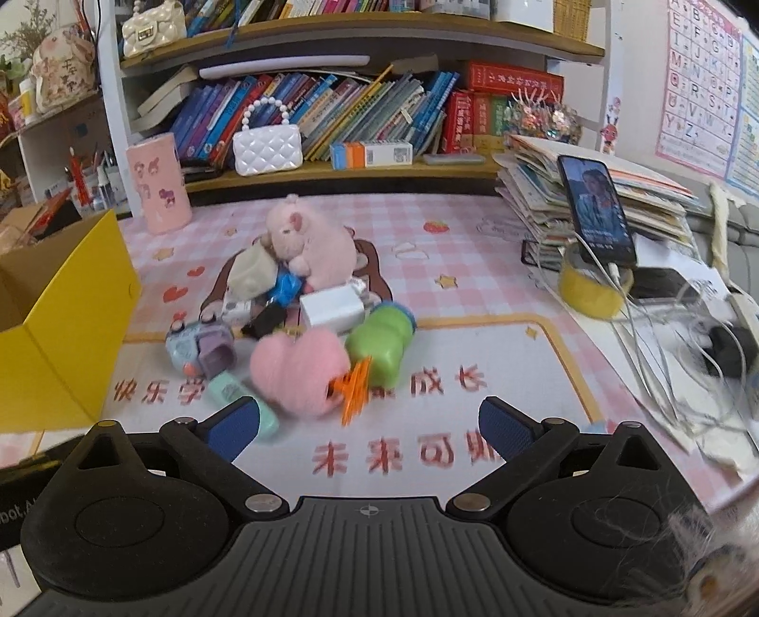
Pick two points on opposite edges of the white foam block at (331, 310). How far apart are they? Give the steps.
True size: about 5.5 cm
Edges: (303, 318), (362, 303)
Size in pixels = sqrt((362 - 303)^2 + (318 - 303)^2) = 61 px
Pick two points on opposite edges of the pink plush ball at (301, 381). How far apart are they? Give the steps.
True size: about 5.5 cm
Edges: (297, 338), (306, 417)
Size in pixels = sqrt((306 - 297)^2 + (417 - 338)^2) = 80 px
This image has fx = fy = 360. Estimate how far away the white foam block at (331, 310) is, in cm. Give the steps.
Depth = focal length * true size / size in pixels = 360 * 5.5 / 61 = 32.5 cm
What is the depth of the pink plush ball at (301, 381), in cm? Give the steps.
Depth = focal length * true size / size in pixels = 360 * 5.5 / 80 = 24.8 cm
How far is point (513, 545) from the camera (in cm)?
4.5
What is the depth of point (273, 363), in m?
0.246
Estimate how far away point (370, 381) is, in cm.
25.9
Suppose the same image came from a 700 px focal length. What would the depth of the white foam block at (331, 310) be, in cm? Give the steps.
Depth = focal length * true size / size in pixels = 700 * 5.5 / 61 = 63.1 cm
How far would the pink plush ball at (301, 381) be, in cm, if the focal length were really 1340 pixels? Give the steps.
Depth = focal length * true size / size in pixels = 1340 * 5.5 / 80 = 92.1 cm
